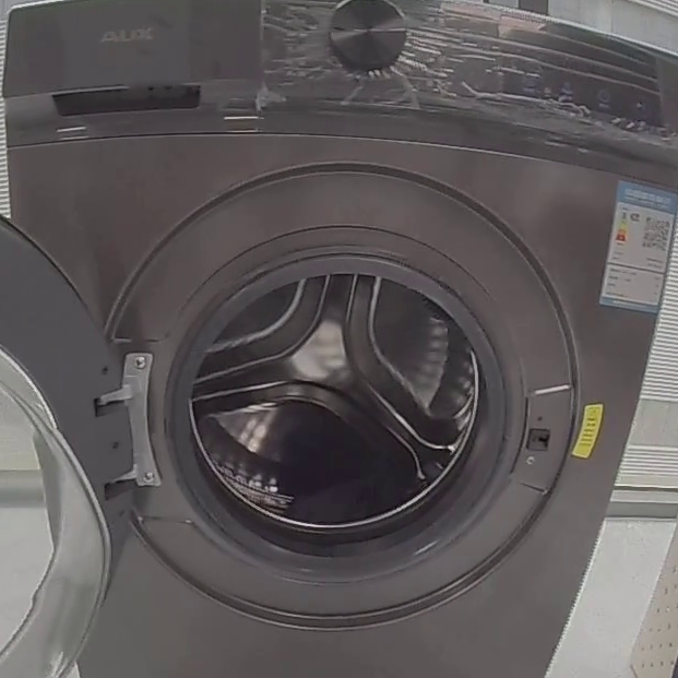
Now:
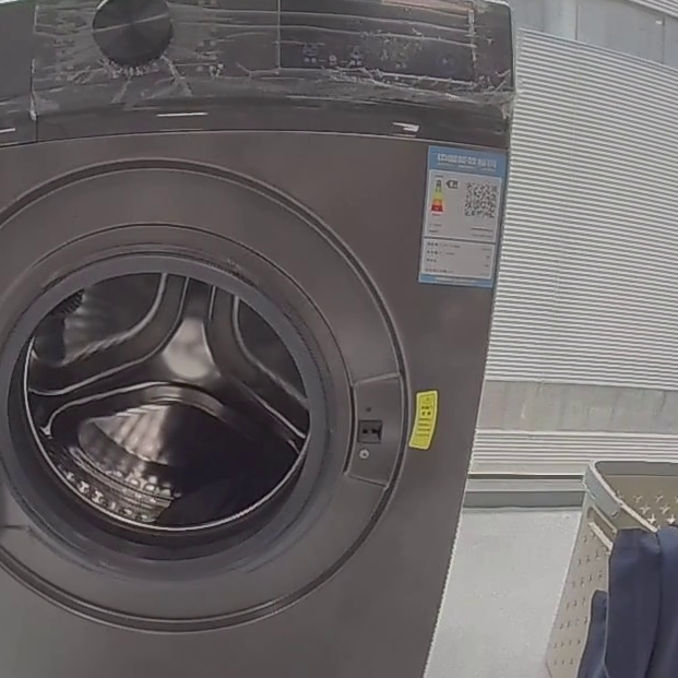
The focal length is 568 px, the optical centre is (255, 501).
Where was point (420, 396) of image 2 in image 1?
[588, 409]
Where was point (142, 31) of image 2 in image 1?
[377, 38]
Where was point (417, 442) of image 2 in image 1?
[579, 451]
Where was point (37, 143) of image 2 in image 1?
[257, 134]
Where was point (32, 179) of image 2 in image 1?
[247, 169]
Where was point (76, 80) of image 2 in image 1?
[308, 76]
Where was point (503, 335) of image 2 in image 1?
hidden
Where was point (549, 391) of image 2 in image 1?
hidden
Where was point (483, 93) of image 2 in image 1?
[668, 138]
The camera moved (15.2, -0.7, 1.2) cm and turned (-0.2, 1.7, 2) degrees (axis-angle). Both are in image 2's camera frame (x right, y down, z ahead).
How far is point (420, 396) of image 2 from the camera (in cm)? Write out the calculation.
Same point in image 1: (588, 409)
Lens distortion: too large to triangulate
Depth by eye ≈ 48.8 cm
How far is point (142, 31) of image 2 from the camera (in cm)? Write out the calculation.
Same point in image 1: (377, 38)
Lens distortion: too large to triangulate
Depth by eye ≈ 33.9 cm
